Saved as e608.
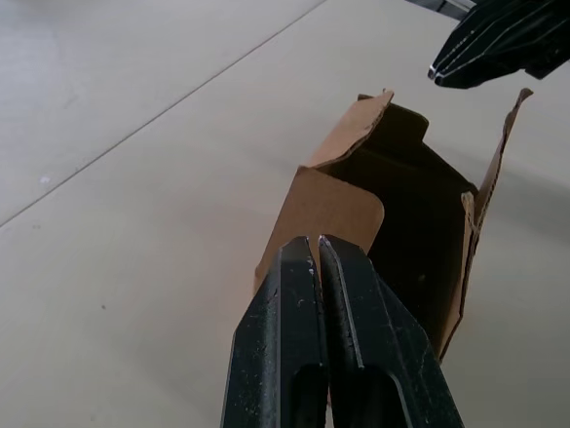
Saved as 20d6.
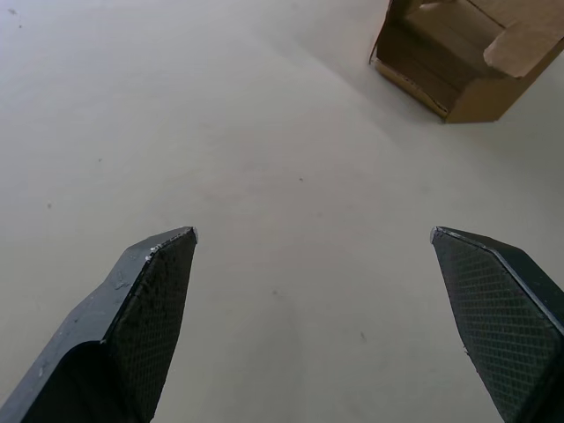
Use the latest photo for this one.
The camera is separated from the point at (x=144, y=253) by 7 cm.
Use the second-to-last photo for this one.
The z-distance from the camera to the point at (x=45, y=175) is 23 cm.
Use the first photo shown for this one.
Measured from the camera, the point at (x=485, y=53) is 16 cm away.
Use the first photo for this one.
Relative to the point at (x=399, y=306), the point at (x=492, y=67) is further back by 9 cm.
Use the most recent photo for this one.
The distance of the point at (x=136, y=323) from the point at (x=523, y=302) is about 7 cm.
